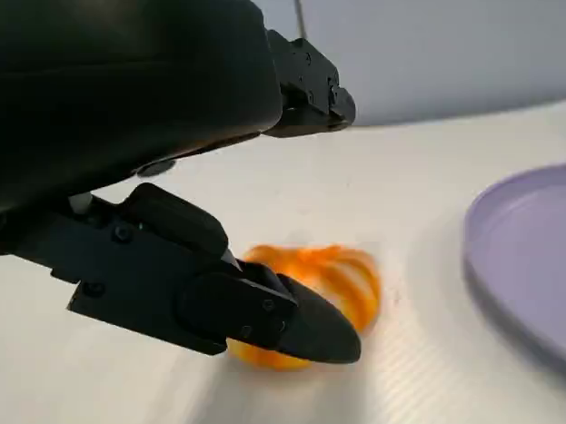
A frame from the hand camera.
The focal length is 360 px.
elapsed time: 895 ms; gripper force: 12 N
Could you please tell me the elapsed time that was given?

895 ms

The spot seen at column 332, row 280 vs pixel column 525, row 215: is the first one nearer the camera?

yes

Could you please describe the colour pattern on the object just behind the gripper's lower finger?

It has a patchy mix of orange and paler areas.

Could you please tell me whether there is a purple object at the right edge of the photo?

Yes, there is a purple object at the right edge.

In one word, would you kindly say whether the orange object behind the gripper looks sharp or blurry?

Blurry

